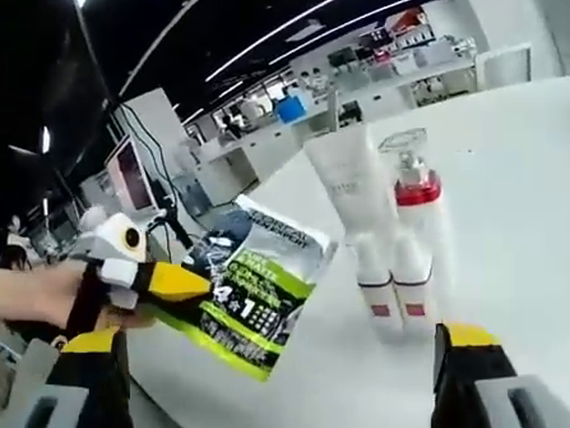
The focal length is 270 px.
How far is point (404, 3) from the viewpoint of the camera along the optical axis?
141.27 inches

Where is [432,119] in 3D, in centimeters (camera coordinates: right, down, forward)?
(48.8, -30.8, 74.9)

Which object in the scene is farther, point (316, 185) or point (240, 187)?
point (240, 187)

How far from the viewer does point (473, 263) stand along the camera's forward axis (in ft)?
0.80

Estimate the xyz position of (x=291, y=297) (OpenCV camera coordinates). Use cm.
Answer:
(0.5, 6.5, 20.2)

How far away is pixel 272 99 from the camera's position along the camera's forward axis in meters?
5.24

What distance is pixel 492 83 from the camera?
76.7cm

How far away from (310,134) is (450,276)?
2.88 m

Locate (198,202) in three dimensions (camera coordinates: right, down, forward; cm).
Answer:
(-130.9, -17.2, 391.4)

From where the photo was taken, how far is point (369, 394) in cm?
18.4

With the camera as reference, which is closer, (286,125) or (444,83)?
(286,125)

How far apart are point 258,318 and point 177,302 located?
64 millimetres

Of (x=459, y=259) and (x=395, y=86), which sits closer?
(x=459, y=259)

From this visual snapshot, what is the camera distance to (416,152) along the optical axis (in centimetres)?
17.8

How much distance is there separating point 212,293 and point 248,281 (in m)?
0.03

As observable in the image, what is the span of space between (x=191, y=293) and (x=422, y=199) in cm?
18.7

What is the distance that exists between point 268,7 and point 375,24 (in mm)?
2215

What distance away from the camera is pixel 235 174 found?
12.779 feet

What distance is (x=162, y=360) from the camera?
0.34 m

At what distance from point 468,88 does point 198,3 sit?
4028mm

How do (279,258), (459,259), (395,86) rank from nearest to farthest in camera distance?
(279,258) → (459,259) → (395,86)

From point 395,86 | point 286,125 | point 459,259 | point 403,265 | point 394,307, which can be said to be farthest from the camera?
point 286,125

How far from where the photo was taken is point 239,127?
445.3 centimetres
